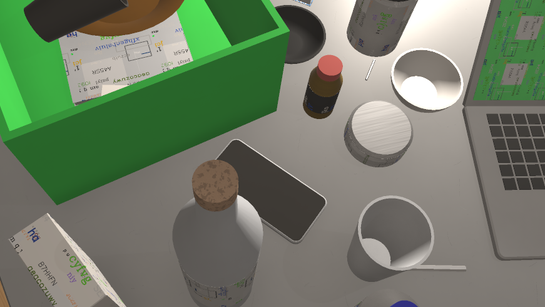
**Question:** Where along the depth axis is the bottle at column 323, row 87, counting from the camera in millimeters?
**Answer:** 651 mm, roughly.

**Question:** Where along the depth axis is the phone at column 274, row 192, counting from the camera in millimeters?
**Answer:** 657 mm, roughly.

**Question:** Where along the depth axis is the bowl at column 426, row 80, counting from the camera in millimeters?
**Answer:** 751 mm, roughly.

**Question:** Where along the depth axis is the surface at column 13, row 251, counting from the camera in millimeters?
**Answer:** 610 mm, roughly.

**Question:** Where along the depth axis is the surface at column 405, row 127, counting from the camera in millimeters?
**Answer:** 680 mm, roughly.

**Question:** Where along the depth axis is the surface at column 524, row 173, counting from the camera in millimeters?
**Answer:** 690 mm, roughly.

